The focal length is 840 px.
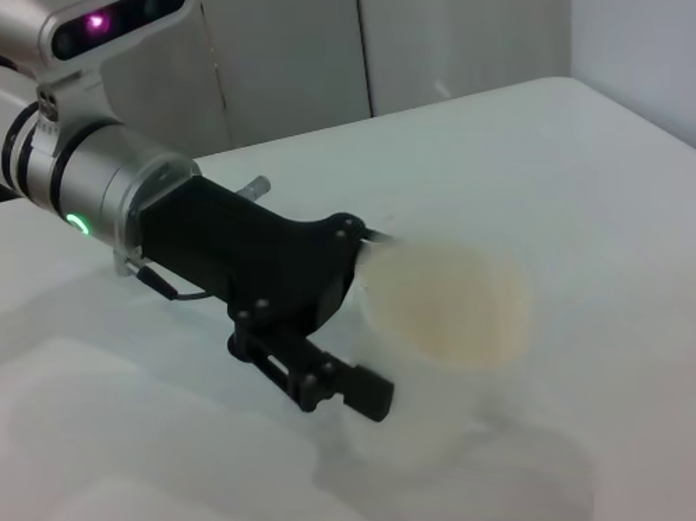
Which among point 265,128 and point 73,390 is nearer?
point 73,390

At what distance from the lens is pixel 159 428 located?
474mm

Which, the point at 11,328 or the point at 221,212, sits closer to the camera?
the point at 221,212

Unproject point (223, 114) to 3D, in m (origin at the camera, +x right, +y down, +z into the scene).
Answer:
(-0.308, -0.362, 2.097)

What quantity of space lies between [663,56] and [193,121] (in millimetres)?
1514

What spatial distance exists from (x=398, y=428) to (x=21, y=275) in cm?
33.4

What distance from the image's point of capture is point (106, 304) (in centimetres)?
58.8

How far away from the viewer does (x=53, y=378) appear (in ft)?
1.717

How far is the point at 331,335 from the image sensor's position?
53.3cm

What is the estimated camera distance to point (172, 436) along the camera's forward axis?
46.7 centimetres

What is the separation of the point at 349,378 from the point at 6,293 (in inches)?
14.80

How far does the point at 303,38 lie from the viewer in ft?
6.776

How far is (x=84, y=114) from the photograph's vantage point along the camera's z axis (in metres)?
0.388

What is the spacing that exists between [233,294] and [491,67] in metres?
1.080

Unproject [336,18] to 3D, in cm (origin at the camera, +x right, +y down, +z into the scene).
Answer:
(-2.7, -59.0, 207.0)

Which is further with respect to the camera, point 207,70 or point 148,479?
point 207,70

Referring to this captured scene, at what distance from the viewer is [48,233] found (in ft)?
2.253

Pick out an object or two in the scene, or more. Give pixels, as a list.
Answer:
- cup (447, 336)
